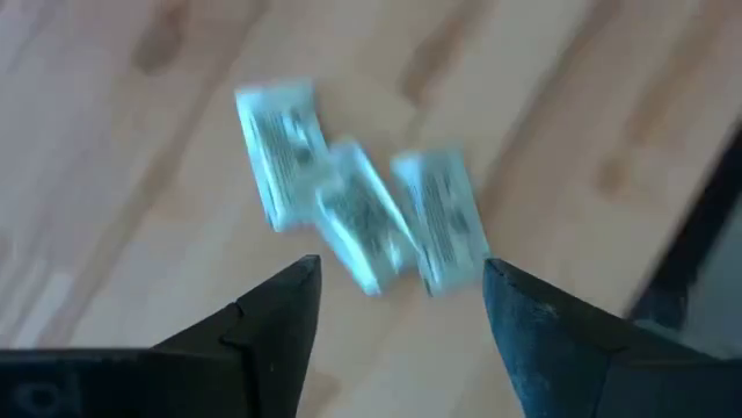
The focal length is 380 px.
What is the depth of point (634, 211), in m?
0.182
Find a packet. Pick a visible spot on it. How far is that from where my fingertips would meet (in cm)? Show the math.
Where the fingertips would meet: pixel (408, 279), depth ≈ 11.0 cm
Packet: pixel (431, 178), depth ≈ 17.3 cm
Forward = object depth - fingertip depth = 17.3 - 11.0 = 6.3 cm
Right of the fingertips ≈ 1.7 cm
Down from the fingertips ≈ -3.5 cm
Distance = sqrt(forward^2 + right^2 + down^2) = sqrt(6.3^2 + 1.7^2 + (-3.5)^2) = 7.4 cm
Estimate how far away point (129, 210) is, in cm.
16.7
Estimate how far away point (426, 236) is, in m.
0.173
